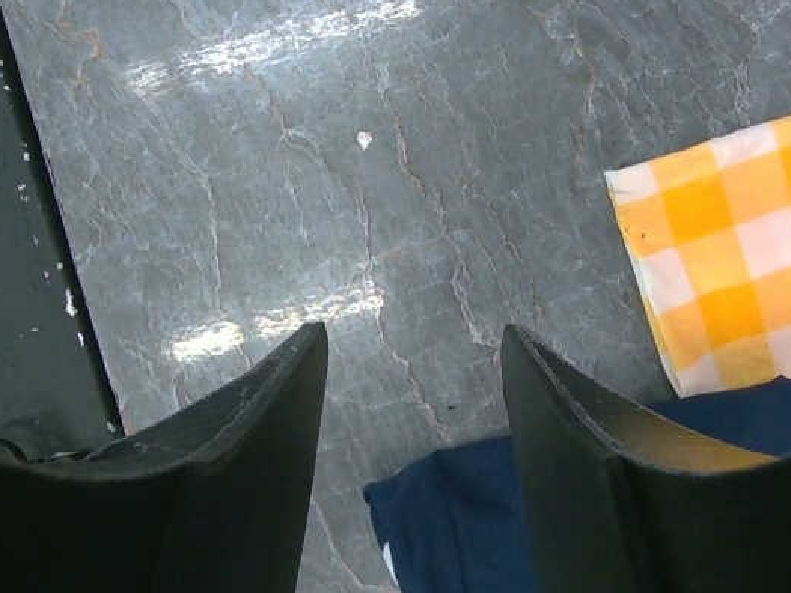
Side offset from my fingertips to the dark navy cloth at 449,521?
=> right 14 millimeters
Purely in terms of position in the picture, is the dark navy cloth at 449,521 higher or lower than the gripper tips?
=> lower
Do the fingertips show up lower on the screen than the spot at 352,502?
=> no
